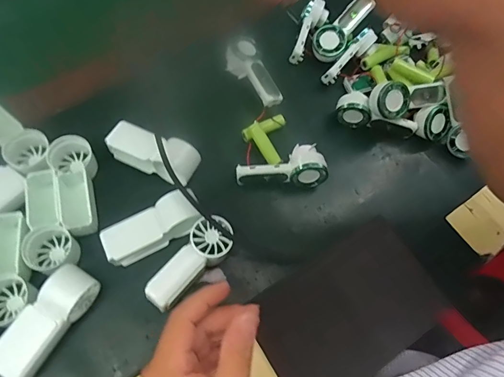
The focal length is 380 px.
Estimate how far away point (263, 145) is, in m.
0.408
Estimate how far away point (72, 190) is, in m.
0.355
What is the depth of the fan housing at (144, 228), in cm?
36.0
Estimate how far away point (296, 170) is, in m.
0.381
